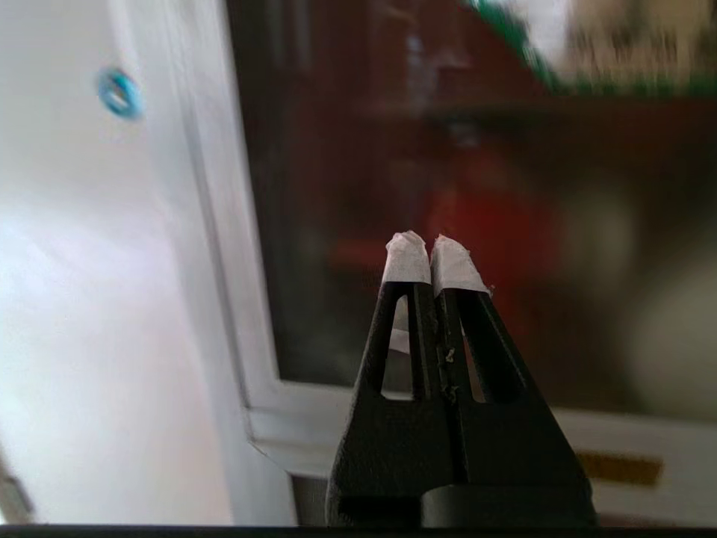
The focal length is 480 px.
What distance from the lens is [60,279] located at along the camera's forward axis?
2.377 ft

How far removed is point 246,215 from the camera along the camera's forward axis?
0.37 meters

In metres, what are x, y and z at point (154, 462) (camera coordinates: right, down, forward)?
(-0.357, 0.339, 0.869)

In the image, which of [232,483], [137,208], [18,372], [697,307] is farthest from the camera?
[18,372]

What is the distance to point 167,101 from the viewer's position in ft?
1.07

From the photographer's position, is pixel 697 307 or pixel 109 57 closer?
pixel 697 307

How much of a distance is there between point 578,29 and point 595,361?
240 mm

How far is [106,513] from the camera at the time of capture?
0.97 metres

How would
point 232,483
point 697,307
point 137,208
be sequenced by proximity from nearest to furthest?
point 697,307 → point 232,483 → point 137,208

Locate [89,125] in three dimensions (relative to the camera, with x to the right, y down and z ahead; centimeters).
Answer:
(-32.3, -17.3, 60.3)

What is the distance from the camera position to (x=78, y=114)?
0.60 meters

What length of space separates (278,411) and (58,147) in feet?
1.48

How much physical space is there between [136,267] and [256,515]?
1.210 feet

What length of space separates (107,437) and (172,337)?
290mm

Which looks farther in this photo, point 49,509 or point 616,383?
point 49,509

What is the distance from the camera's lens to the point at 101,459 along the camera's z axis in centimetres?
90.0

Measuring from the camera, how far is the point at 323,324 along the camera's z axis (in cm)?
40.3

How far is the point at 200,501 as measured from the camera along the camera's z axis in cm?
89.5

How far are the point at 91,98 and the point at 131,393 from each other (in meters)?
0.46

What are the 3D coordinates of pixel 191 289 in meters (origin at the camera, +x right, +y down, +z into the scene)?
(-0.131, 0.016, 0.391)

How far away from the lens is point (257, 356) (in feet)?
1.39

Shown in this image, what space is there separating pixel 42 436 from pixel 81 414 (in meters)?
0.12

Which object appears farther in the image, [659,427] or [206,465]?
[206,465]
